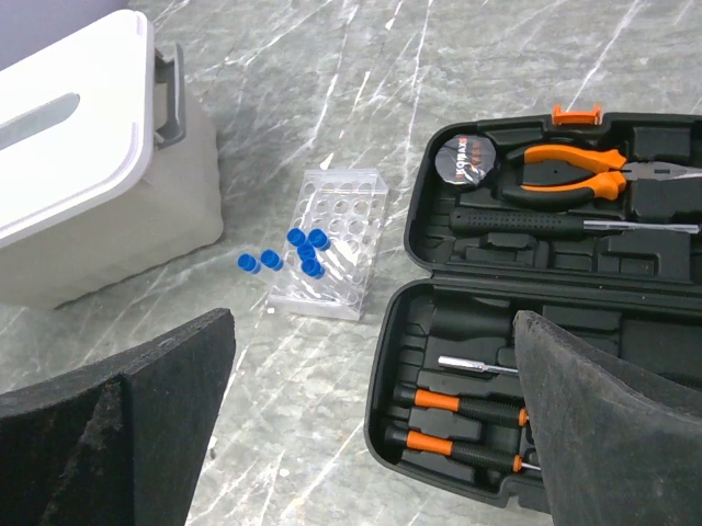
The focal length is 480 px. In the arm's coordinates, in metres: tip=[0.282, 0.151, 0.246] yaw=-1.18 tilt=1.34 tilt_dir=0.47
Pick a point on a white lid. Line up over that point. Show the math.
White lid: at (34, 143)
Going straight down, the gripper lands at: (482, 415)
Offset right in the picture: about -0.342 m
Offset up in the picture: about 0.219 m
Picture right, in the arm's axes = (cos(yaw), sin(yaw)) = (cos(-1.18), sin(-1.18)) = (0.381, -0.925)
Picture up, in the arm's axes = (-sin(yaw), cos(yaw)) = (0.925, 0.381)
Move = offset right * picture right + offset up * picture up = -0.342 * (0.381, -0.925) + 0.219 * (0.925, 0.381) = (0.072, 0.400) m
Goal = tip + move = (0.282, 0.151) + (0.072, 0.400) = (0.354, 0.551) m
Distance to move = sqrt(0.072^2 + 0.400^2) = 0.406 m
Lined up before moving (within 0.02 m)? 0.406 >= 0.02, so no
